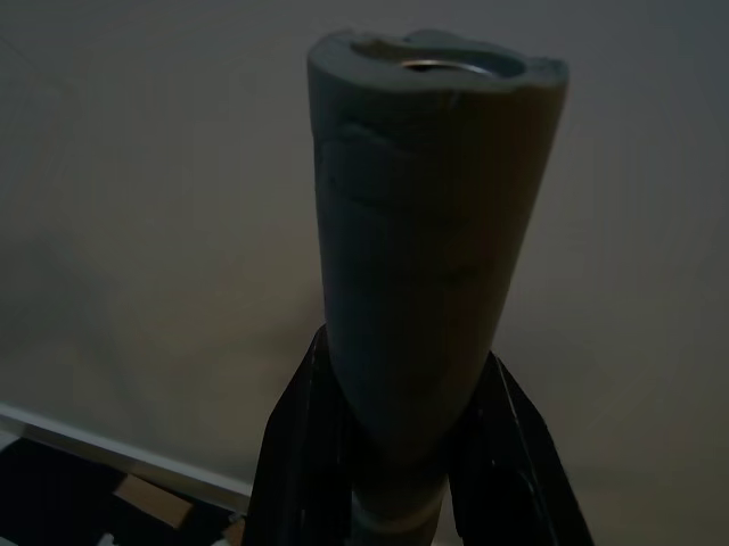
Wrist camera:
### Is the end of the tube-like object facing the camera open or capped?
The end is open, with a hollow visible inside the rim.

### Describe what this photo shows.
In a dimly lit scene, two black gripper fingers reach up from the bottom edge around a greyish, tube-like object with an open end. Behind it is a plain pale surface, and in the lower left corner there is a light strip along the edge of that surface, with a dark area and some brownish pieces beyond it.

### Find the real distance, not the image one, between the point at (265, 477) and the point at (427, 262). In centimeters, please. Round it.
around 4 centimeters

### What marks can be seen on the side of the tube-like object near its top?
Crease-like lines or small cracks

